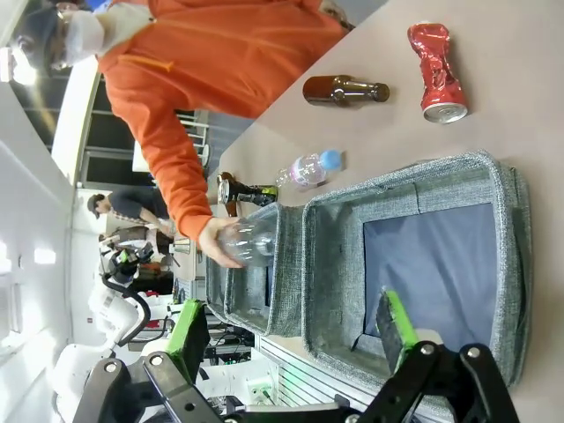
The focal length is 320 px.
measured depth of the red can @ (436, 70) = 29.8 centimeters
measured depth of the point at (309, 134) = 62.0 centimeters
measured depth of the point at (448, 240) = 31.8 centimeters
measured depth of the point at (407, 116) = 38.8 centimeters
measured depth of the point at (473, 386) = 7.6 centimeters
